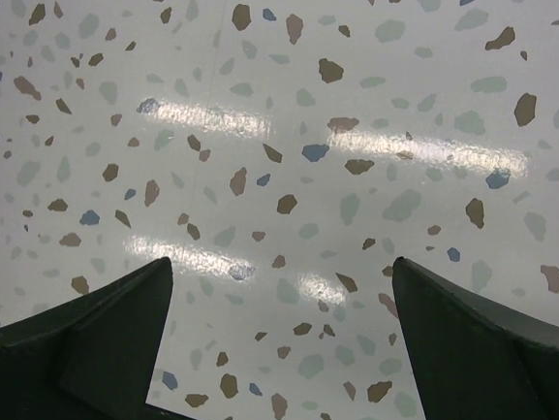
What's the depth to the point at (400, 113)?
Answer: 25.6 centimetres
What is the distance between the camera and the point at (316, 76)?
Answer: 26.8 centimetres
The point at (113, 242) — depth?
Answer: 30.6 centimetres
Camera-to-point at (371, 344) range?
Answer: 26.1 centimetres
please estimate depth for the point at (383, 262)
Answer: 25.9 centimetres
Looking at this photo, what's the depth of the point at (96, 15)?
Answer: 30.6 centimetres
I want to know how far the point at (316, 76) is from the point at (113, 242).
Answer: 20.2 centimetres
